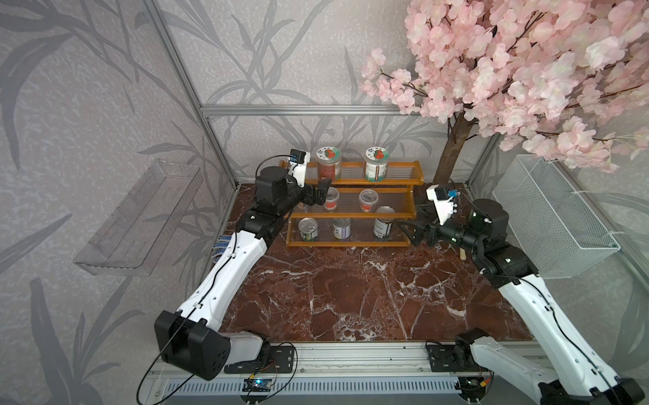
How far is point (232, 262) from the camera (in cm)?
46.6
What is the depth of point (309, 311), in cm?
84.6
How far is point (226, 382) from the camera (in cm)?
71.5
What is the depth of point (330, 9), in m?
0.741
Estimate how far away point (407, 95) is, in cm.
61.6
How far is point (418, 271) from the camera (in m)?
0.939
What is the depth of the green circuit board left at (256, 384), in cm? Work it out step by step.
Actual size ~ 7.8 cm
Edges: (243, 384), (270, 384)
Size in pixels = 270 - 243 = 27 px
Focal length ~ 250 px
Distance from the camera = focal length * actual size / size in pixels = 250 * 7.8 / 27 = 72.2 cm
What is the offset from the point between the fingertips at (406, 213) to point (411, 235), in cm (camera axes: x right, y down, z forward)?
-0.1, 5.4, -5.5
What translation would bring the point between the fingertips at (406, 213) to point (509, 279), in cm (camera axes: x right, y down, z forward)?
13.5, 11.5, -21.3
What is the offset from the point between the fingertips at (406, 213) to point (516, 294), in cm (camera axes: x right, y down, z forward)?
14.5, 14.0, -21.8
